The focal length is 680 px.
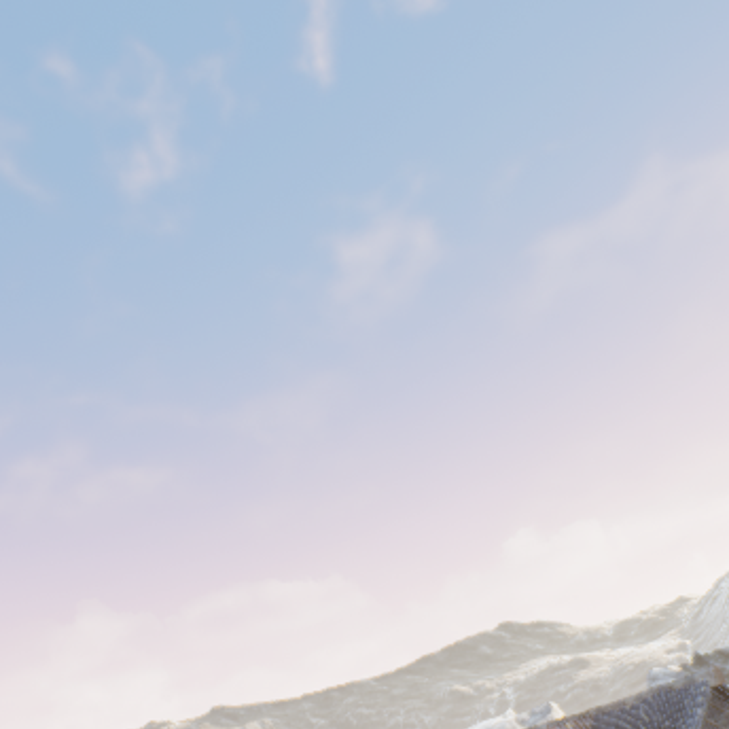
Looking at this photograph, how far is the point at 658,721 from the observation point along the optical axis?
16414 millimetres

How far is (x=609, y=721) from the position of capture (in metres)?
19.5

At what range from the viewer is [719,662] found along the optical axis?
110ft

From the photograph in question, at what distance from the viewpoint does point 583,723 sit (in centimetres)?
2080

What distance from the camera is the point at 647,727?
16.8m
